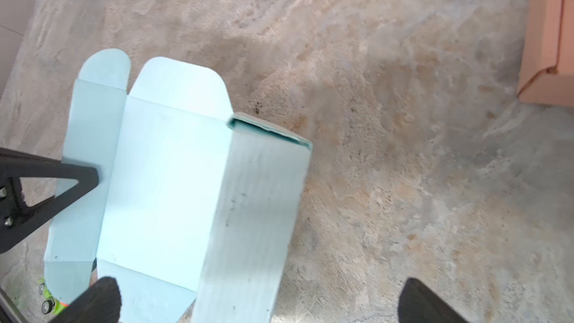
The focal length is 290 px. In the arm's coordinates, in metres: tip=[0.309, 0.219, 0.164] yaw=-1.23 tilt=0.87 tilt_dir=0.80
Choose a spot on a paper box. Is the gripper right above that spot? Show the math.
Paper box: pixel (183, 223)
Going straight down, the gripper lands at: (340, 251)
Error right in the picture ≈ -0.122 m
Error up in the picture ≈ 0.020 m
Picture right, in the arm's axes = (cos(yaw), sin(yaw)) = (cos(-1.23), sin(-1.23)) = (0.334, -0.942)
Picture up, in the arm's axes = (-sin(yaw), cos(yaw)) = (0.942, 0.334)
Move = error right × picture right + error up × picture up = -0.122 × (0.334, -0.942) + 0.020 × (0.942, 0.334) = (-0.022, 0.122) m
New position = tip + move = (0.309, 0.219) + (-0.022, 0.122) = (0.287, 0.341) m
Distance to move = √((-0.022)² + 0.122²) = 0.124 m
Lined up (within 0.02 m)? 0.124 ≥ 0.02, so no
